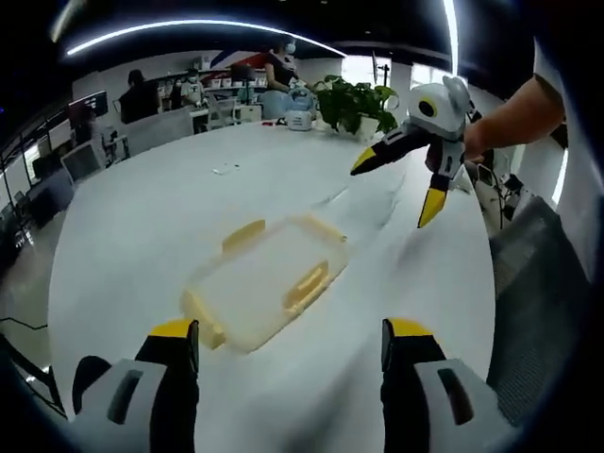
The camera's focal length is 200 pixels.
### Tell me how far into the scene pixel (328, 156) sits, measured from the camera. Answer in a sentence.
From the lens, pixel (328, 156) is about 0.553 m away.

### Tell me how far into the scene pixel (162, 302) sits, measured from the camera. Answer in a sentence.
From the lens, pixel (162, 302) is about 0.169 m away.

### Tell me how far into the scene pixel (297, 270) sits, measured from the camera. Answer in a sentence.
From the lens, pixel (297, 270) is about 0.222 m away.

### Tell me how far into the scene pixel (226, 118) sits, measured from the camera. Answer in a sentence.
From the lens, pixel (226, 118) is about 2.606 m away.

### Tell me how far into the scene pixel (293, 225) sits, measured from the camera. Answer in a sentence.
From the lens, pixel (293, 225) is about 0.286 m away.

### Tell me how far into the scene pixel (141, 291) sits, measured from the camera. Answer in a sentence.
From the lens, pixel (141, 291) is about 0.173 m away.

